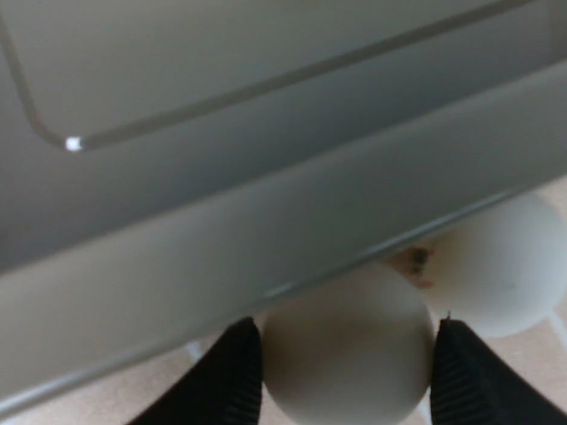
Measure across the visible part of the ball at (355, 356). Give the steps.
Actual span: about 3.6 cm
Endpoints: (270, 394), (431, 324)
Span in the image = sqrt((431 - 270)^2 + (394 - 324)^2) = 176 px
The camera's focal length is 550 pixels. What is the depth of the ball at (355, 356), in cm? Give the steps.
Depth = focal length * actual span / span in the image = 550 * 3.6 / 176 = 11.2 cm
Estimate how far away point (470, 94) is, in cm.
18.1
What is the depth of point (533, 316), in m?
0.142
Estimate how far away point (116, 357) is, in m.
0.062
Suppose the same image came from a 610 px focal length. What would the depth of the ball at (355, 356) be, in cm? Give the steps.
Depth = focal length * actual span / span in the image = 610 * 3.6 / 176 = 12.5 cm
